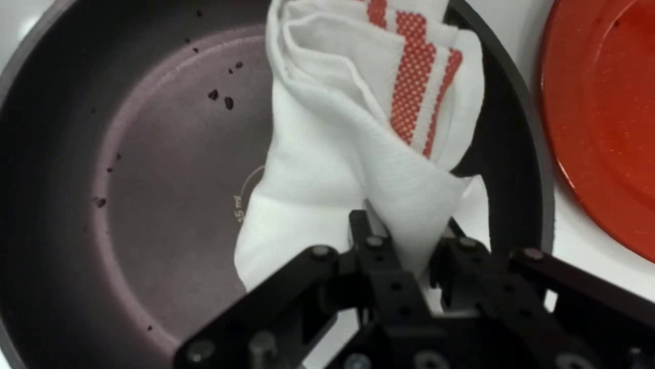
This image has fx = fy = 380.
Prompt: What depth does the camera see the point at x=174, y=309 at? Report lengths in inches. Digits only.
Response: 10.2

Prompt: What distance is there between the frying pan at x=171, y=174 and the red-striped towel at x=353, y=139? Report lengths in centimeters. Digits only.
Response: 16.1

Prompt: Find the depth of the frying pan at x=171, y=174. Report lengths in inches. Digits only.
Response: 10.2

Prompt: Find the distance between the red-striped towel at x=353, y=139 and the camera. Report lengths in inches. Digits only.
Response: 5.9

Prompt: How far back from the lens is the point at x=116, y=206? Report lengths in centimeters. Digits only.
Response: 25.8

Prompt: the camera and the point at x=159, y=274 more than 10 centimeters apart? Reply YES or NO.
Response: YES

